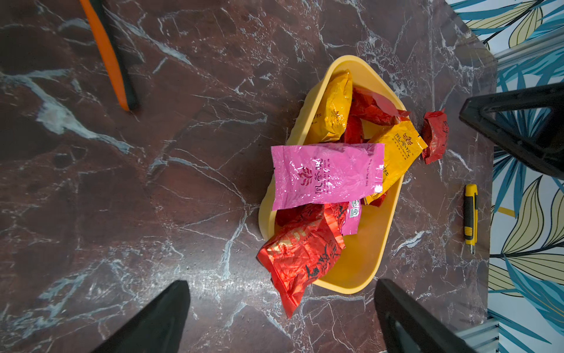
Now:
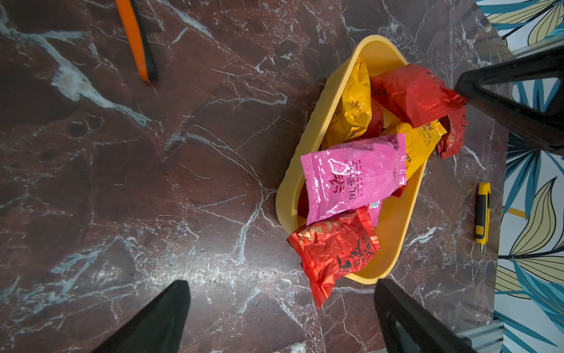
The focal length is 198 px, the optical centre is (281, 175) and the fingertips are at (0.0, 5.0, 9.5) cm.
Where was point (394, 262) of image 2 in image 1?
[376, 269]
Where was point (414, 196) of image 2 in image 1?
[393, 204]
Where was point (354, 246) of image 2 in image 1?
[321, 253]
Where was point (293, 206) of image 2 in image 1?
[271, 215]
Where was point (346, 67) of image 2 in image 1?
[321, 83]
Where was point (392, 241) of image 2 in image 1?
[374, 247]
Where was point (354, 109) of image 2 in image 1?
[333, 117]
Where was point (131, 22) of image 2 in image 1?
[110, 56]
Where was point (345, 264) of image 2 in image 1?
[314, 272]
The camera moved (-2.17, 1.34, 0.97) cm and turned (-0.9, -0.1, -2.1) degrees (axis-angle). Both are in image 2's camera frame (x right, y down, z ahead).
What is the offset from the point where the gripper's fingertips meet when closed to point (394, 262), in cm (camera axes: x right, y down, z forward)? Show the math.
Match in image 1: (376, 269)
Lens distortion: small
Without the rotation = (376, 269) rotated by (0.9, 0.1, 2.1) degrees = (372, 269)
Disparity in x = 372 − 394 = -22 px
Pixels from centre = 372 − 281 = 91 px
Depth = (focal length × move right − pixels from centre × move ahead) ÷ disparity = (198 × (-2.17) − 91 × 0.97) ÷ (-22) = (-429.66 − 88.27) ÷ (-22) = -517.93 ÷ (-22) = 23.5 cm
Right of the camera ≈ 13.4 cm
Down from the camera ≈ 9.7 cm
Offset = (right, down, depth) − fingertips = (13.4, 9.7, 23.5) − (0.0, 5.0, 9.5) = (13.4, 4.7, 14.0) cm
Would closing now pinch that exact spot? no
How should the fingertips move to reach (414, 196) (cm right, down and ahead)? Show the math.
Match in image 1: (393, 204)
Lens distortion: small
Without the rotation = (393, 204) rotated by (0.9, 0.1, 2.1) degrees = (392, 205)
Disparity in x = 392 − 414 = -22 px
Pixels from centre = 392 − 281 = 111 px
Depth = (focal length × move right − pixels from centre × move ahead) ÷ disparity = (198 × (-2.17) − 111 × 0.97) ÷ (-22) = (-429.66 − 107.67) ÷ (-22) = -537.33 ÷ (-22) = 24.4 cm
Right of the camera ≈ 16.4 cm
Down from the camera ≈ 2.3 cm
Offset = (right, down, depth) − fingertips = (16.4, 2.3, 24.4) − (0.0, 5.0, 9.5) = (16.4, -2.7, 14.9) cm
Would closing now pinch that exact spot? no
